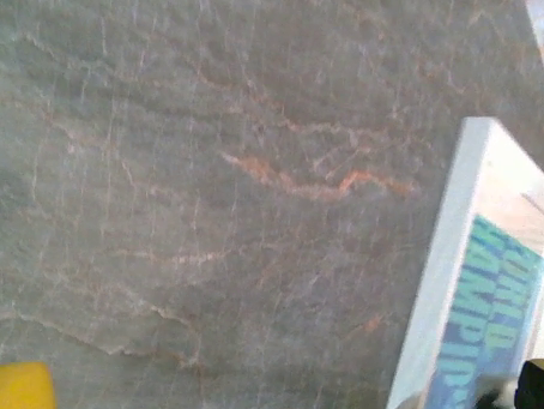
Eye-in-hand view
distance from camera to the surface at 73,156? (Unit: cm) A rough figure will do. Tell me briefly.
The distance from the camera to the surface at 73,156 is 18 cm.
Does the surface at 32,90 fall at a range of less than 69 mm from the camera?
No
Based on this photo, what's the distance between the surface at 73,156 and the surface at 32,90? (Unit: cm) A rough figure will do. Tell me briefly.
The distance from the surface at 73,156 to the surface at 32,90 is 3 cm.
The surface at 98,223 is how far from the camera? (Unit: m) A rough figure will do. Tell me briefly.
The range from the camera to the surface at 98,223 is 0.19 m.
